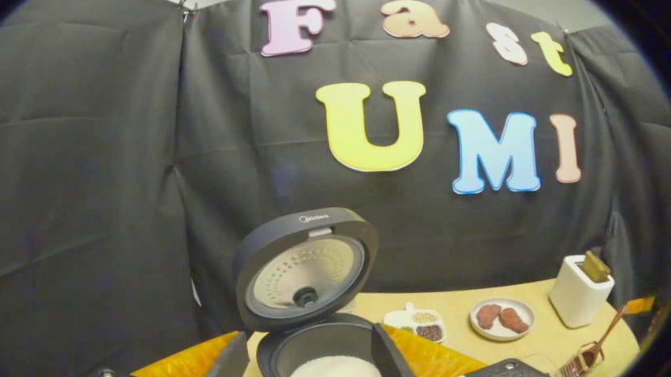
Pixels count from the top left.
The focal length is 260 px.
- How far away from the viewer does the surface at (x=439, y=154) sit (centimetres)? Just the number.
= 82.0
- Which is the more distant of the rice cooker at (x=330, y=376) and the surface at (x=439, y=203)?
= surface at (x=439, y=203)
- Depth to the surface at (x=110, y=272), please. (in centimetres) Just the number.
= 48.3
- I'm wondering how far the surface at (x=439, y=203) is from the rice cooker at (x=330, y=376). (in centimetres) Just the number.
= 68.6
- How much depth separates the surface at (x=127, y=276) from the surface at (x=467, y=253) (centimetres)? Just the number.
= 30.7
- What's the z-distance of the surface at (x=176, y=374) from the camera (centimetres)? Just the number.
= 6.7
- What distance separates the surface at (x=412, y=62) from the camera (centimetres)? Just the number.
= 78.2
